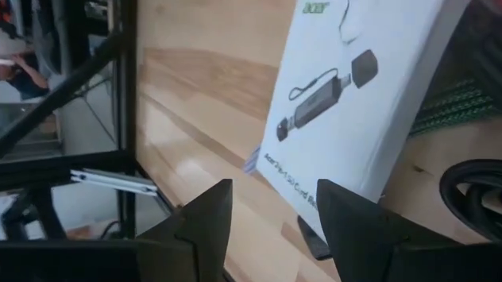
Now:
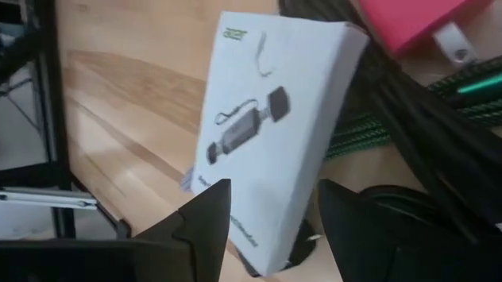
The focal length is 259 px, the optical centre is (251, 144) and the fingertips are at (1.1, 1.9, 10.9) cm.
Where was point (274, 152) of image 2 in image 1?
[356, 119]
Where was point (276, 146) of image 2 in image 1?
[359, 112]
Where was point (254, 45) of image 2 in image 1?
[339, 14]
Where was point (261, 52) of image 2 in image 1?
[345, 18]
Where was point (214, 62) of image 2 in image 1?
[291, 39]
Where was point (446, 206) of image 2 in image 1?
out of view
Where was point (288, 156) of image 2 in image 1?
[373, 121]
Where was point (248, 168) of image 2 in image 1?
[321, 142]
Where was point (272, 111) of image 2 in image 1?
[354, 77]
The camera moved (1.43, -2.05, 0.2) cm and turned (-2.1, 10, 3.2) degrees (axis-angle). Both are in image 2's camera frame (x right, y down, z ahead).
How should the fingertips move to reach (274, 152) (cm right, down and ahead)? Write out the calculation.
In image 1: (356, 119)
Lens distortion: small
Corrected for the turn = (356, 119) rotated by (2.1, -10, -3.2) degrees = (305, 107)
Shift in y = 107 - 152 = -45 px
Pixels from centre = 107 - 144 = -37 px
Depth = (focal length * move down - pixels from centre * move ahead) / shift = (259 * (-2.05) - (-37) * 0.2) / (-45) = (-530.95 - (-7.4)) / (-45) = -523.55 / (-45) = 11.6 cm
Right of the camera = (x - centre x) * depth / focal length = (274 - 251) * 11.6 / 259 = 1.0 cm
Down from the camera = (y - centre y) * depth / focal length = (152 - 144) * 11.6 / 259 = 0.4 cm
Offset = (right, down, depth) - fingertips = (1.0, 0.4, 11.6) - (1.1, 1.9, 10.9) = (-0.1, -1.5, 0.7) cm
Would closing now pinch that exact spot? maybe
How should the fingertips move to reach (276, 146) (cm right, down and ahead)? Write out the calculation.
In image 1: (359, 112)
Lens distortion: small
Corrected for the turn = (359, 112) rotated by (2.1, -10, -3.2) degrees = (307, 100)
Shift in y = 100 - 146 = -46 px
Pixels from centre = 100 - 144 = -44 px
Depth = (focal length * move down - pixels from centre * move ahead) / shift = (259 * (-2.05) - (-44) * 0.2) / (-46) = (-530.95 - (-8.8)) / (-46) = -522.15 / (-46) = 11.4 cm
Right of the camera = (x - centre x) * depth / focal length = (276 - 251) * 11.4 / 259 = 1.1 cm
Down from the camera = (y - centre y) * depth / focal length = (146 - 144) * 11.4 / 259 = 0.1 cm
Offset = (right, down, depth) - fingertips = (1.1, 0.1, 11.4) - (1.1, 1.9, 10.9) = (0.0, -1.8, 0.5) cm
Would closing now pinch that exact spot? maybe
